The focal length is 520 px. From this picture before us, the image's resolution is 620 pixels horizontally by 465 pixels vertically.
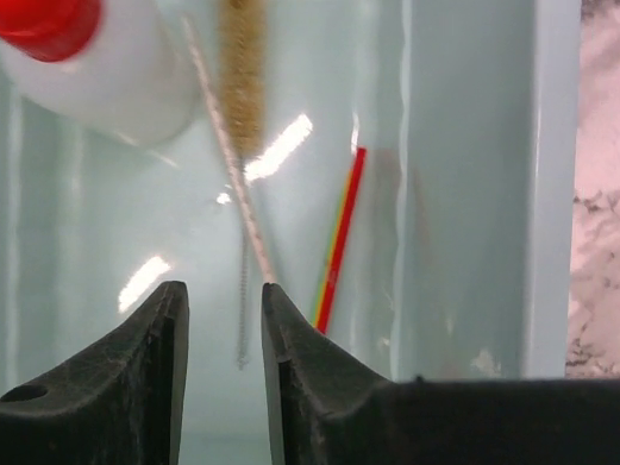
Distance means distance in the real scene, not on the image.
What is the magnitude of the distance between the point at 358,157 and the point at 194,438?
0.570ft

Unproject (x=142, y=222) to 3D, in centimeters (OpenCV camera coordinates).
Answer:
(-9.0, -0.5, 26.7)

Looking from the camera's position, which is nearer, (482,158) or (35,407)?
(35,407)

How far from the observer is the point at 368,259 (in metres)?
0.273

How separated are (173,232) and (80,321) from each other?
0.234 ft

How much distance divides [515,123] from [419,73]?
3.54 inches

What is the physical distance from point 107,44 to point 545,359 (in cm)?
15.8

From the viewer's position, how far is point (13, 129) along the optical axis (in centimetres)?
22.4

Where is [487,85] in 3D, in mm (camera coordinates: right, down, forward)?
(52, -44, 162)

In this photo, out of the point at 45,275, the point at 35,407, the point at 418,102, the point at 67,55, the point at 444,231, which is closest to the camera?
the point at 35,407

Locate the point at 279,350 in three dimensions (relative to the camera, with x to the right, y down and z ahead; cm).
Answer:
(-0.6, 2.2, 9.5)

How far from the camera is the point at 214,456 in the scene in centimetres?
27.2

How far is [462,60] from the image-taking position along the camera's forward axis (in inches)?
7.17

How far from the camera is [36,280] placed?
0.243 metres

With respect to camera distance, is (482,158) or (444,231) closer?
(482,158)

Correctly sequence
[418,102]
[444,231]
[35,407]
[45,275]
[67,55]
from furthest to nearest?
1. [45,275]
2. [418,102]
3. [444,231]
4. [67,55]
5. [35,407]

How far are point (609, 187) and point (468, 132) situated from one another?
15.3 centimetres

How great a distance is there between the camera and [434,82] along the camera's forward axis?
0.208m

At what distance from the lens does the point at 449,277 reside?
7.61 inches

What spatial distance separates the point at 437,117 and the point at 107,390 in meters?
0.170

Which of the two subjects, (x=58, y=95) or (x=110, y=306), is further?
(x=110, y=306)

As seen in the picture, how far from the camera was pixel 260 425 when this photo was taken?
0.275 m

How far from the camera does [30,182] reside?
236 mm
